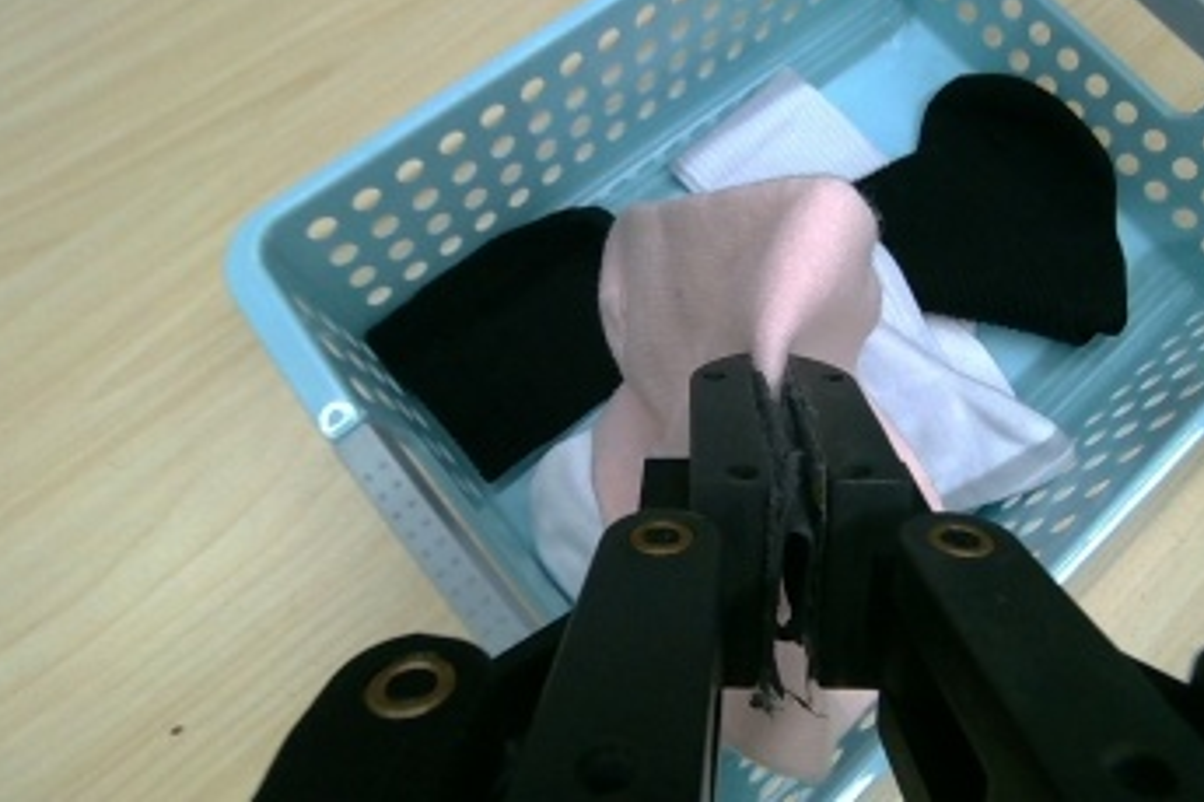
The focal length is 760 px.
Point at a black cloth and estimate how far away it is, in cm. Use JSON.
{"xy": [995, 201], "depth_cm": 29.5}
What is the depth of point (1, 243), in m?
0.280
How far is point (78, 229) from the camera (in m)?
0.284
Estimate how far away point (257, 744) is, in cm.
24.3
